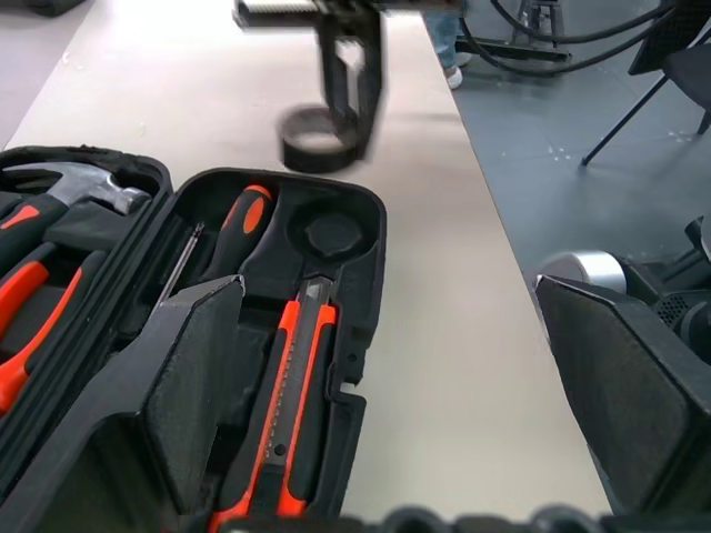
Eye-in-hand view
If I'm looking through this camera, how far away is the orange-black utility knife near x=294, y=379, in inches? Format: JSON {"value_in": 8.4}
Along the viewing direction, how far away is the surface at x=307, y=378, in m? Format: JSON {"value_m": 0.214}
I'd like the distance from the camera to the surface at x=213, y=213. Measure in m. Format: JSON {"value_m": 0.287}
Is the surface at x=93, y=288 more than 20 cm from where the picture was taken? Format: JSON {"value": true}
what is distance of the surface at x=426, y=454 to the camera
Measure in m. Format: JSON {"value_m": 0.216}
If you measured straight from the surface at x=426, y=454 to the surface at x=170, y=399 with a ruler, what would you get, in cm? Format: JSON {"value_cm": 17.9}
